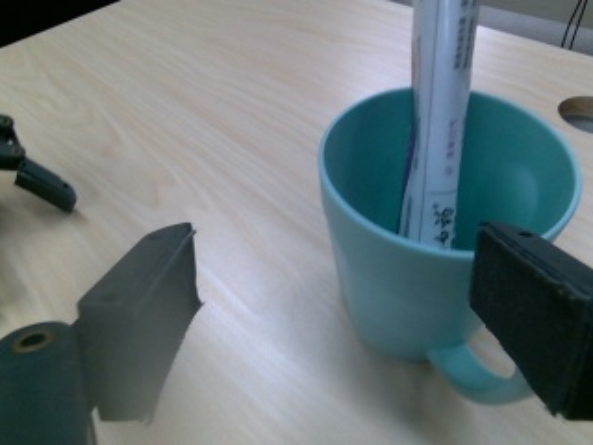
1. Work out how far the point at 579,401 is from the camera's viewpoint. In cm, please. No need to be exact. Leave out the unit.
7
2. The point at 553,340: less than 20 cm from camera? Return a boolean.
true
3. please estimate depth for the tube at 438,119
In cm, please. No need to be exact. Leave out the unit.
14
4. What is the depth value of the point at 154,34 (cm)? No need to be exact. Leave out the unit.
47
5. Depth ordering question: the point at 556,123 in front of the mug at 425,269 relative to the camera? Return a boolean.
false
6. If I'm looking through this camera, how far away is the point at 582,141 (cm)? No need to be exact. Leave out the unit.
28
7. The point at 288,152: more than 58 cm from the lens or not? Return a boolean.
false
